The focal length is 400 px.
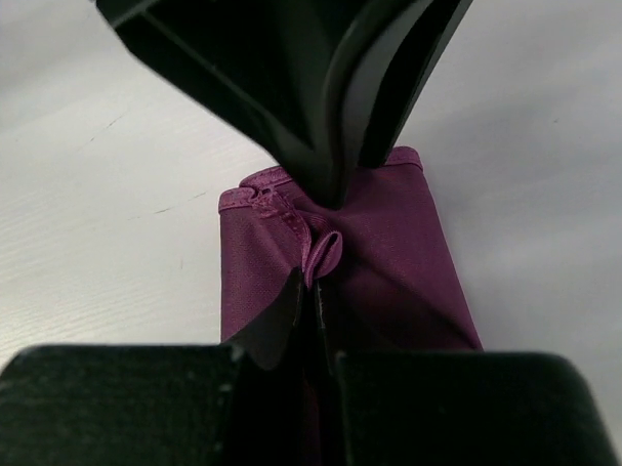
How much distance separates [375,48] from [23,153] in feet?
0.764

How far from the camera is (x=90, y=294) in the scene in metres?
0.182

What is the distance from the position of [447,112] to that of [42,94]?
0.755ft

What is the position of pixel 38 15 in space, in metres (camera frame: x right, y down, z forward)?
(-0.181, -0.144, 0.265)

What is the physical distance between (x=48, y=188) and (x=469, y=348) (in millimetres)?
215

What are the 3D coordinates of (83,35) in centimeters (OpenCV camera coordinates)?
(-14.2, -12.3, 24.8)

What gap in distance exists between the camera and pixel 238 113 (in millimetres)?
105

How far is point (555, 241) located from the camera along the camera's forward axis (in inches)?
5.71

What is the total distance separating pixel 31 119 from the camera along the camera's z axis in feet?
0.761

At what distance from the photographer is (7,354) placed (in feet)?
0.594

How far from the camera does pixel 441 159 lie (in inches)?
6.55

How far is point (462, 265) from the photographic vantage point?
149mm

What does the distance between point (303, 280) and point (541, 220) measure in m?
0.092

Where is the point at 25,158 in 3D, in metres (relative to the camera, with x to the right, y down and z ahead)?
(-0.159, -0.042, 0.222)

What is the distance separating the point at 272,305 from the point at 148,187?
119mm

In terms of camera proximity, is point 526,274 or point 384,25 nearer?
point 384,25

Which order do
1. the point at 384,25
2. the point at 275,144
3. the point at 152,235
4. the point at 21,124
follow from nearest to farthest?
the point at 384,25, the point at 275,144, the point at 152,235, the point at 21,124

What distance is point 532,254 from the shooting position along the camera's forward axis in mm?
145

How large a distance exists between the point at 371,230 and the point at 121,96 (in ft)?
0.543

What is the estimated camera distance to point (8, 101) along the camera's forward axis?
242 mm

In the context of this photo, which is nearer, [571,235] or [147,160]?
[571,235]

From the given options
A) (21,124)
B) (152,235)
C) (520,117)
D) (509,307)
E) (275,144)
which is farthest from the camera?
(21,124)

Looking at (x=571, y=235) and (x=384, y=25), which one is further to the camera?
(x=571, y=235)
